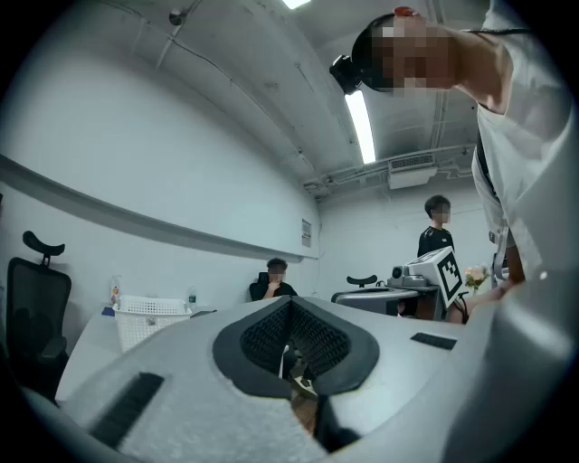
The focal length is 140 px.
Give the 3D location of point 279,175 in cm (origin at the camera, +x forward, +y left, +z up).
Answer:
(230.5, 17.2, 97.8)

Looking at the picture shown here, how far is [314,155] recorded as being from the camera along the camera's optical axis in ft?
7.946

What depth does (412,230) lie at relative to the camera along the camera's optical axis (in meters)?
2.258

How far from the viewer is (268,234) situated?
6.210ft

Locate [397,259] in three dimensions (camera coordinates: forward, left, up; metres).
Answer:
(2.298, -2.173, -0.572)

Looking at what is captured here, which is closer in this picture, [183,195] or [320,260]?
[183,195]

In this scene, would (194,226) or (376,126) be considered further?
(376,126)

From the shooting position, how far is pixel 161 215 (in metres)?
0.861

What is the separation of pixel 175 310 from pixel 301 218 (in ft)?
8.063

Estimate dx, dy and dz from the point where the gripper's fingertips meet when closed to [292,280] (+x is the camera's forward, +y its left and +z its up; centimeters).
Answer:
(233.8, -6.1, -86.0)

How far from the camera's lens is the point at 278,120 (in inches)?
64.35

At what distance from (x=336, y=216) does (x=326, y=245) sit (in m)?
0.764

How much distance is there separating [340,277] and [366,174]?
230.7cm

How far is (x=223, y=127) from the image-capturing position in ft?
4.624

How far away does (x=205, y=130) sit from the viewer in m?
1.214

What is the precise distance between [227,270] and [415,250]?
3.286 meters

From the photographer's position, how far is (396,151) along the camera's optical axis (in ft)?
6.628

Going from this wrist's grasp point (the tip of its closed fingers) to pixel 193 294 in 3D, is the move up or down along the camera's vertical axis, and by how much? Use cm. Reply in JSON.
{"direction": "down", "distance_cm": 56.1}

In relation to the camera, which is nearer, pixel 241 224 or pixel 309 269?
pixel 241 224

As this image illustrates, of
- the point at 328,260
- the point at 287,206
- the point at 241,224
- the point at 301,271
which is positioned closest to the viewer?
the point at 241,224

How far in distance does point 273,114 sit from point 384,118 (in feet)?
5.565

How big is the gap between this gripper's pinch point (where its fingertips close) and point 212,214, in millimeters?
1395

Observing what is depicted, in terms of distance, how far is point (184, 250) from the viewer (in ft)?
3.640

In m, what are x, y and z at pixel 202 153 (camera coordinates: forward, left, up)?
(1.188, 0.911, 0.824)

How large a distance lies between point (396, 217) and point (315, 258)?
2.010 meters

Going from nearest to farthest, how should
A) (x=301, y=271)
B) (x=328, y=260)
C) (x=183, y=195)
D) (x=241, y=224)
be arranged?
(x=183, y=195) → (x=241, y=224) → (x=301, y=271) → (x=328, y=260)

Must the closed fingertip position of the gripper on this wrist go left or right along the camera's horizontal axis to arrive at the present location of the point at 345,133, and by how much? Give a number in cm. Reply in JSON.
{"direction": "right", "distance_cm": 84.4}
